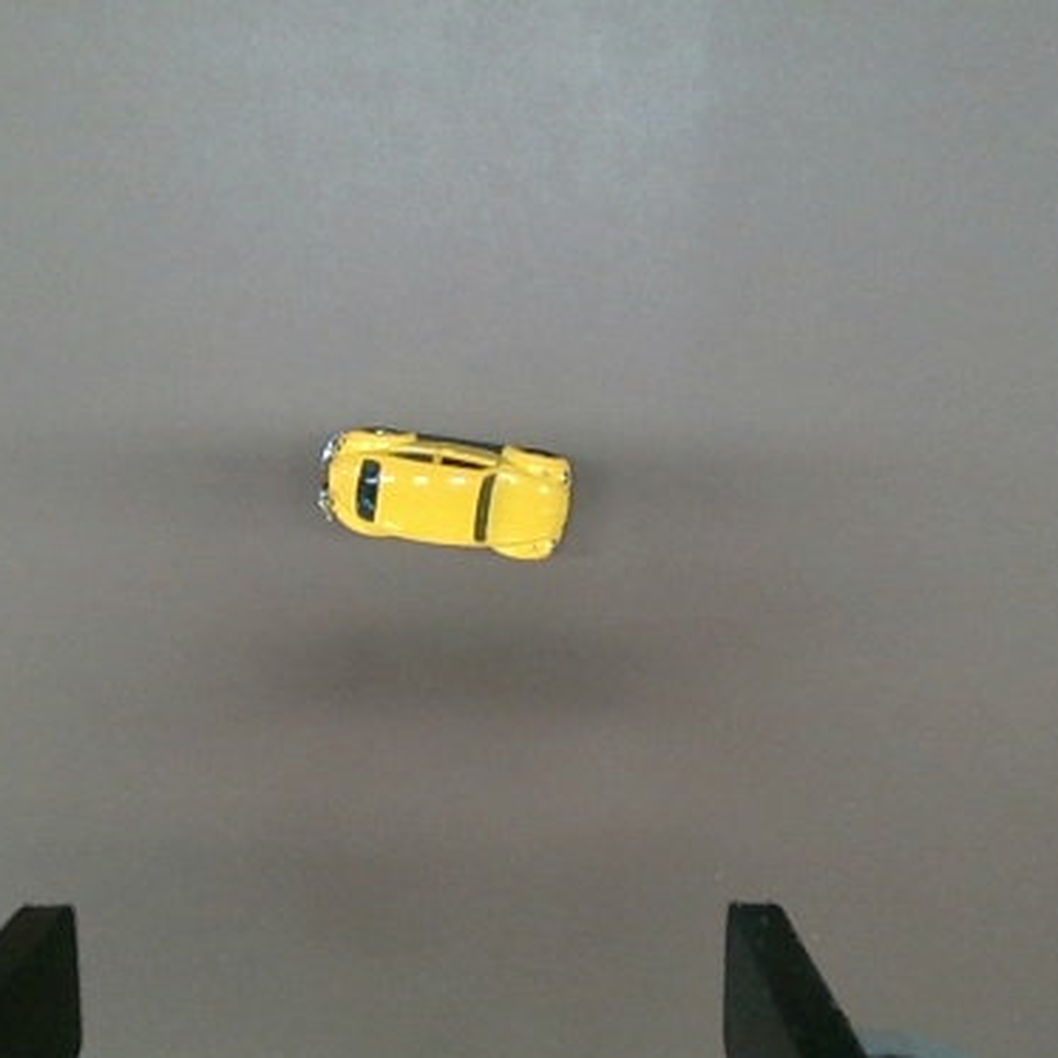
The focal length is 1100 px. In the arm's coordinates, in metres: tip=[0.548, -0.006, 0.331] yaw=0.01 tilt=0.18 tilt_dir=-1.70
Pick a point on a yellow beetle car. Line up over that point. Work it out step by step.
Yellow beetle car: pixel (418, 486)
Where the gripper would land: (466, 464)
Gap right in the picture: about -0.020 m
Gap up in the picture: about -0.008 m
Picture right, in the arm's axes = (cos(yaw), sin(yaw)) = (cos(0.01), sin(0.01)) = (1.000, 0.010)
Picture up, in the arm's axes = (-sin(yaw), cos(yaw)) = (-0.010, 1.000)
Move = gap right * picture right + gap up * picture up = -0.020 * (1.000, 0.010) + (-0.008) * (-0.010, 1.000) = (-0.020, -0.008) m
Target = tip + move = (0.548, -0.006) + (-0.020, -0.008) = (0.528, -0.014) m
Distance to move = sqrt((-0.020)^2 + (-0.008)^2) = 0.022 m
Lined up to begin with (within 0.02 m)? 0.022 >= 0.02, so no
